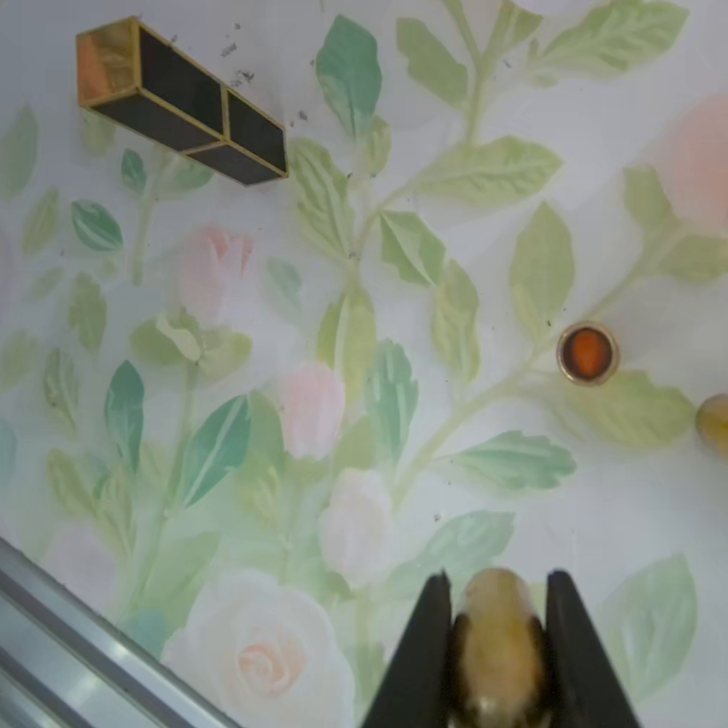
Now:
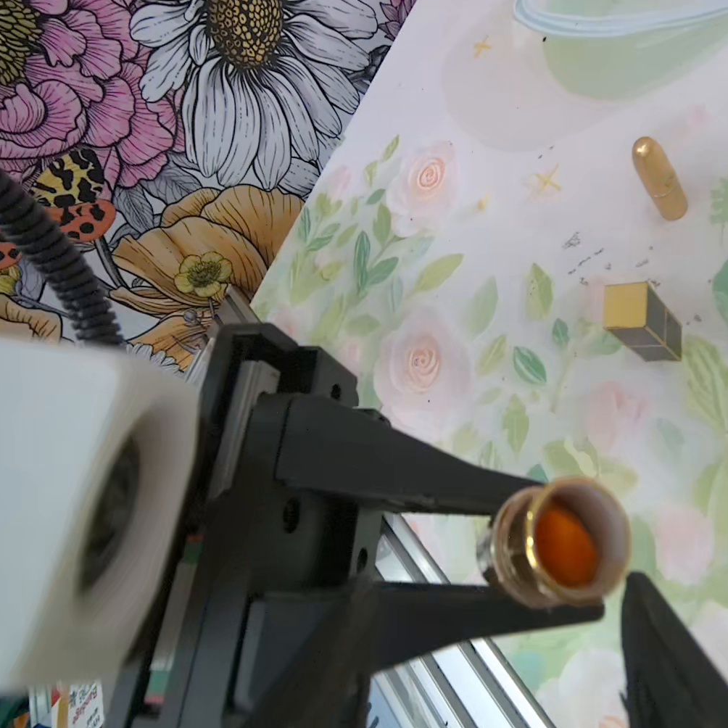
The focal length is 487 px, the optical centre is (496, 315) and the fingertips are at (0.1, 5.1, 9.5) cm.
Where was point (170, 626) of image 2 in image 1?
out of view
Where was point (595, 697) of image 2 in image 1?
[231, 631]
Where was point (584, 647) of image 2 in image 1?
[212, 575]
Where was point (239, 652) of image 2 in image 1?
out of view
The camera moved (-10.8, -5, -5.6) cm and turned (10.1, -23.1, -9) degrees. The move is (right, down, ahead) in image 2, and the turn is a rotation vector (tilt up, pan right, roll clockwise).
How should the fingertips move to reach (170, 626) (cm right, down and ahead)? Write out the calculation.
In image 1: out of view, so can't triangulate
Depth by eye ≈ 10.6 cm
Right of the camera ≈ -7.1 cm
Down from the camera ≈ 6.3 cm
From the fingertips = (right, down, depth) - fingertips = (-7.1, 6.3, 10.6) - (0.1, 5.1, 9.5) = (-7.2, 1.2, 1.1) cm
Is that point where the fingertips would close? no
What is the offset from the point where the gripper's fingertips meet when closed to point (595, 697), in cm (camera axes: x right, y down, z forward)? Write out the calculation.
In image 1: (231, 631)
Lens distortion: small
With the camera's turn undone = (231, 631) rotated by (-10.1, 23.1, 9) degrees = (383, 677)
Disparity in x = 383 - 595 = -212 px
Pixels from centre = 383 - 496 = -113 px
Depth = (focal length · move right - pixels from centre · move ahead) / disparity = (487 · (-10.8) - (-113) · (-5.6)) / (-212) = (-5259.6 - 632.8) / (-212) = -5892.4 / (-212) = 27.8 cm
Right of the camera ≈ 5.7 cm
Down from the camera ≈ 20.4 cm
From the fingertips = (right, down, depth) - fingertips = (5.7, 20.4, 27.8) - (0.1, 5.1, 9.5) = (5.6, 15.3, 18.3) cm
Is that point where the fingertips would close? no
